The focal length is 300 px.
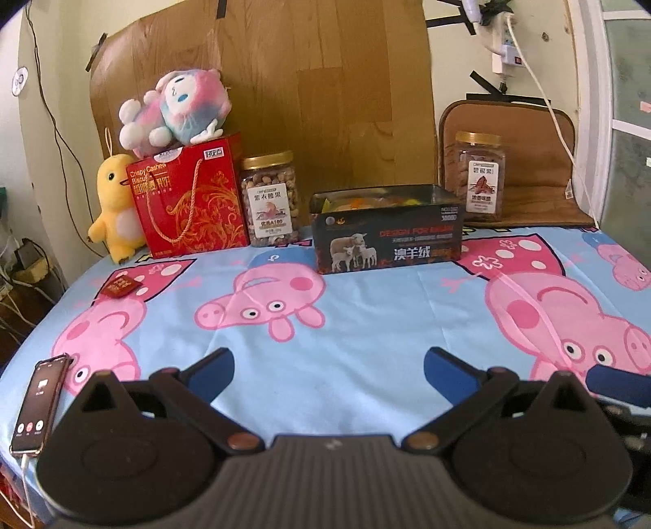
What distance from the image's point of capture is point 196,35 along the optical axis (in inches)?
16.29

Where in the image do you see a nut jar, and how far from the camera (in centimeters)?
(271, 200), 46.9 centimeters

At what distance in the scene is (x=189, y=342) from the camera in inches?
11.87

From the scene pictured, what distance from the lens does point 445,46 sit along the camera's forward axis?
1.447 ft

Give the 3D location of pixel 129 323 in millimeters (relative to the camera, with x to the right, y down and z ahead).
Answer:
(-272, 59, 335)

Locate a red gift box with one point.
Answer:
(187, 204)

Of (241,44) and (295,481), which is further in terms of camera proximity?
(241,44)

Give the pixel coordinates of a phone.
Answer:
(39, 407)

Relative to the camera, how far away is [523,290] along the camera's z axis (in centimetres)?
31.7

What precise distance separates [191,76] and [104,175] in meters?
0.25

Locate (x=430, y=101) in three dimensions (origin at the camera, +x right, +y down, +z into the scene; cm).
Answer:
(19.4, -35.5, 50.5)

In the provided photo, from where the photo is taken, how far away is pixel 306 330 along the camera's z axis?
0.31 meters

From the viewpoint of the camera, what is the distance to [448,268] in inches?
15.06

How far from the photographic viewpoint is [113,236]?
0.49 metres

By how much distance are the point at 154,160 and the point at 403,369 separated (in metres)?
0.49

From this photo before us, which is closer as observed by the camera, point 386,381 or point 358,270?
point 386,381

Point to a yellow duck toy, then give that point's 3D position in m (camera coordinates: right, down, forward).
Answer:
[114, 208], at (-0.426, -0.139, 0.465)

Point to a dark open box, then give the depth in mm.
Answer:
(387, 232), 374 mm

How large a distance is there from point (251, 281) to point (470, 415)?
1.215 feet

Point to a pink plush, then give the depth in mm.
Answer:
(179, 108), 398 mm

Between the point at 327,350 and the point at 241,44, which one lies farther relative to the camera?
the point at 241,44

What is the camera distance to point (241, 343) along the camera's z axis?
29.6 cm

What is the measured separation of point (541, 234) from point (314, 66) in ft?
1.71
